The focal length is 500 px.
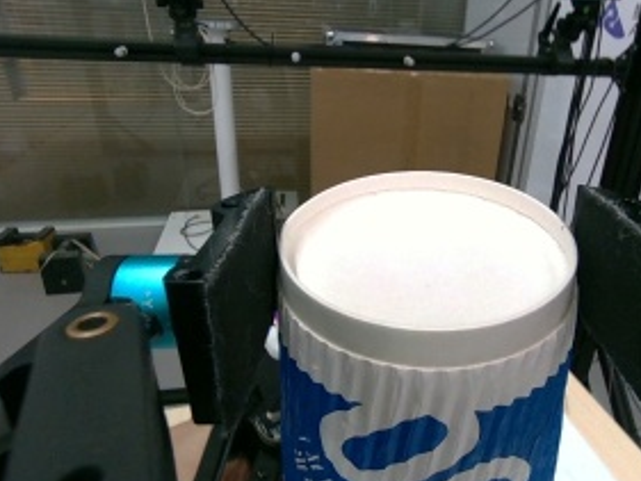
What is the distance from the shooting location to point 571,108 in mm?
1133

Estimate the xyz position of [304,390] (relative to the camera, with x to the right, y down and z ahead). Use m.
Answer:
(-0.003, 0.027, 0.090)

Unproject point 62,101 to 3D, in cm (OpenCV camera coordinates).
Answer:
(-110.2, -60.2, 231.5)

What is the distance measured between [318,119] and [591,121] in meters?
0.903

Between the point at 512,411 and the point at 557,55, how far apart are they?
1.241 meters

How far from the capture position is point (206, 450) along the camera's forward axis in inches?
7.81

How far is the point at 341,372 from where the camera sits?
82 mm

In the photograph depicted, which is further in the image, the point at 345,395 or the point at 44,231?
the point at 44,231

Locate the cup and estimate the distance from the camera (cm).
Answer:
(427,354), 7.7 cm

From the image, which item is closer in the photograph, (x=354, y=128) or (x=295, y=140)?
(x=354, y=128)

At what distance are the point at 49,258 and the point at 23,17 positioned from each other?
925 mm

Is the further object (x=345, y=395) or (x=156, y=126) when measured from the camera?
(x=156, y=126)

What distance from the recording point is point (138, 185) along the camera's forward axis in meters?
2.540

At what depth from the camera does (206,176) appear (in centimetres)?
258.7

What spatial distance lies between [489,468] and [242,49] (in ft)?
3.503

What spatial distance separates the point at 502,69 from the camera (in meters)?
1.111

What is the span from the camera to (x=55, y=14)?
205.5 centimetres

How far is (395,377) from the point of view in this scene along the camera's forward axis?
0.257ft
